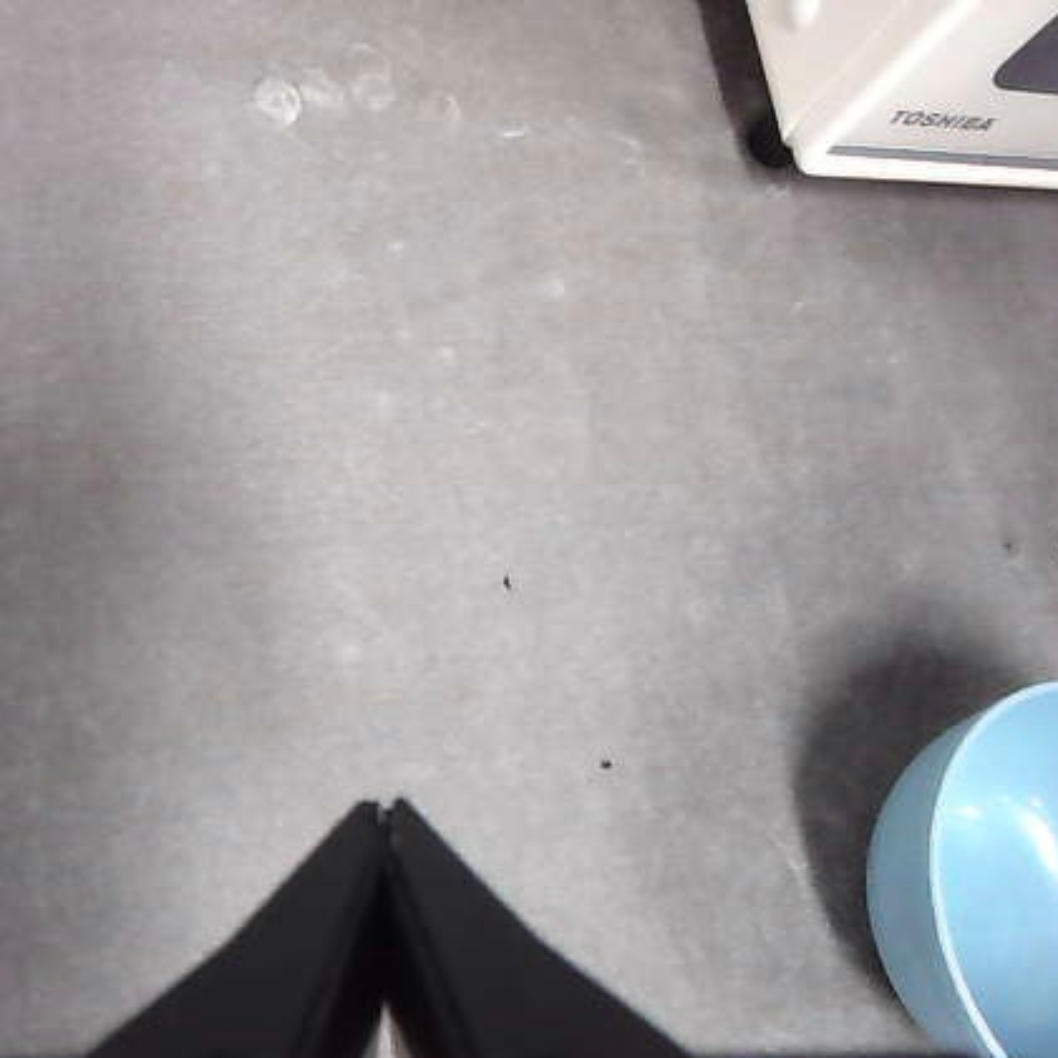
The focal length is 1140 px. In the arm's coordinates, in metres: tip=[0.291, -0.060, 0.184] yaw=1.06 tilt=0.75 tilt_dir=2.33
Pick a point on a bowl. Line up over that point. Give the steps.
Bowl: pixel (1044, 880)
Going straight down, the gripper lands at: (201, 944)
Gap right in the picture ≈ 0.260 m
Gap up in the picture ≈ 0.022 m
Picture right, in the arm's axes = (cos(yaw), sin(yaw)) = (cos(1.06), sin(1.06)) = (0.489, 0.872)
Picture up, in the arm's axes = (-sin(yaw), cos(yaw)) = (-0.872, 0.489)
Move = gap right * picture right + gap up * picture up = 0.260 * (0.489, 0.872) + 0.022 * (-0.872, 0.489) = (0.108, 0.237) m
Goal = tip + move = (0.291, -0.060) + (0.108, 0.237) = (0.399, 0.177) m
Length of the move = sqrt(0.108^2 + 0.237^2) = 0.260 m
Lined up before the move (within 0.02 m)? 0.260 >= 0.02, so no
